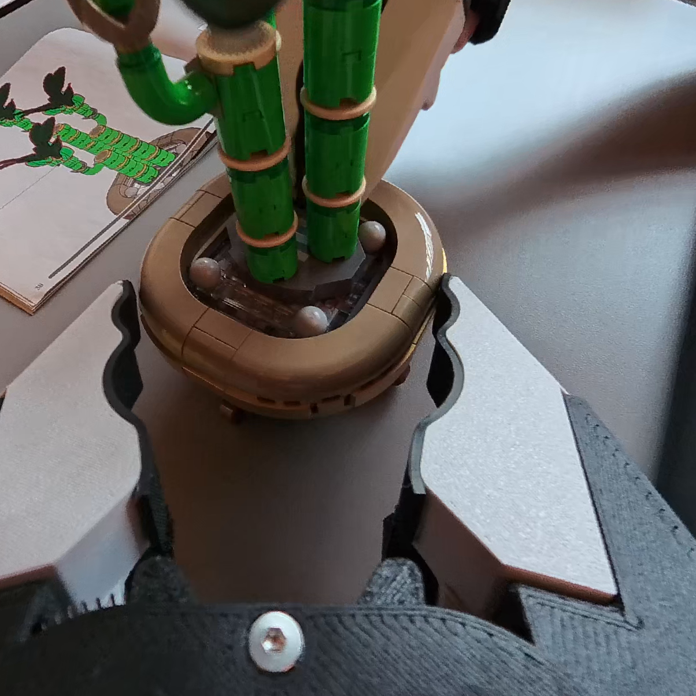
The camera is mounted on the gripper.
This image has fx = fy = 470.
**Question:** How far away does the surface at (x=97, y=493) sit from the point where this was shot? Reply in plain English.
**Answer:** The distance from the camera to the surface at (x=97, y=493) is 6.8 cm.

**Question:** Of the surface at (x=458, y=458) and the surface at (x=213, y=244), is the latter farther from the camera? Write 1 for yes and 0 for no.
**Answer:** 1

**Question:** depth of the surface at (x=334, y=555)
Reply in plain English.
**Answer:** Looking through the camera, the surface at (x=334, y=555) is about 15.6 cm away.

**Question:** depth of the surface at (x=204, y=402)
Reply in plain English.
**Answer:** Looking through the camera, the surface at (x=204, y=402) is about 17.9 cm away.

**Question:** Of the surface at (x=461, y=275) and the surface at (x=96, y=509), which lies nearer to the camera? Reply in plain English.
**Answer:** Out of the surface at (x=461, y=275) and the surface at (x=96, y=509), closest to the camera is the surface at (x=96, y=509).

